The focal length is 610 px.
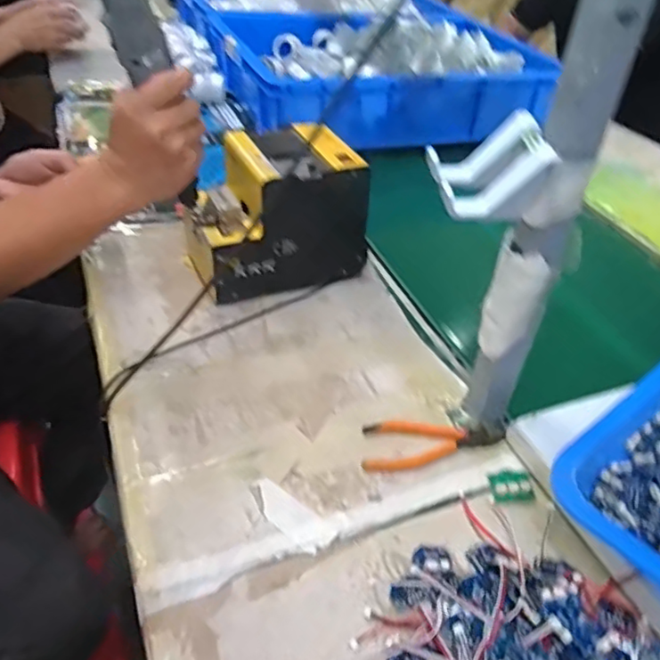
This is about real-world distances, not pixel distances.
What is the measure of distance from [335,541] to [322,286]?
35.0 centimetres

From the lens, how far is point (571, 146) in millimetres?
403

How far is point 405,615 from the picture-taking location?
1.368 feet

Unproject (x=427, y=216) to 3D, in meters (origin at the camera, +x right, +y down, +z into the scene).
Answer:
(0.198, -0.225, 1.220)

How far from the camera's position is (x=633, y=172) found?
1.076 metres

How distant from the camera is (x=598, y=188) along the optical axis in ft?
3.358

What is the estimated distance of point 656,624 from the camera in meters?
0.407

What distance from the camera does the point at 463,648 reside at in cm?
38.5

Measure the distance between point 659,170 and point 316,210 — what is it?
77.4 centimetres

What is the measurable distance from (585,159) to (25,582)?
0.668 metres

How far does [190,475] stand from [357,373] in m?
0.197

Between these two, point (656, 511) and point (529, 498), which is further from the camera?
point (529, 498)

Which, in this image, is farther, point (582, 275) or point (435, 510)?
point (582, 275)

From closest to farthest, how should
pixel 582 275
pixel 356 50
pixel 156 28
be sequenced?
1. pixel 156 28
2. pixel 582 275
3. pixel 356 50

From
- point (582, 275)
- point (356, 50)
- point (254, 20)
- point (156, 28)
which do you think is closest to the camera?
point (156, 28)

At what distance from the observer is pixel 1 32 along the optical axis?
1310 mm

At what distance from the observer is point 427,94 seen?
107.5 centimetres

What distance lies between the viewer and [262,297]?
71.4 cm

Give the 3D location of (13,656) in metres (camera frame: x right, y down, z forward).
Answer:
(-0.322, 0.336, 0.637)

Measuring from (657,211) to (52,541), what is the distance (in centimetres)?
99.7

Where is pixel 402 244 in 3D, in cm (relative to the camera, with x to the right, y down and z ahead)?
(15.0, -17.3, 124.5)

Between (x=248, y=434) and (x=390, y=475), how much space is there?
13.2 cm

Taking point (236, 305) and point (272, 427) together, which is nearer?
point (272, 427)
